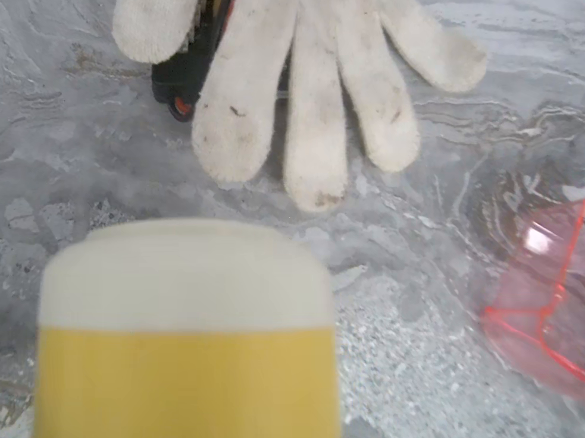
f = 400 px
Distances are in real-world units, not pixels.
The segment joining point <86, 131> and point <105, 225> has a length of 4.0 cm.
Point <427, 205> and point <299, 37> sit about 9.1 cm from each other.
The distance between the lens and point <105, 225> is 15.5 cm.
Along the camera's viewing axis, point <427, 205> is 19.5 cm out.
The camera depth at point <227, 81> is 12.8 cm.
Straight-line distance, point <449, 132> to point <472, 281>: 6.2 cm.
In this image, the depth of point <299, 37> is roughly 14.9 cm.
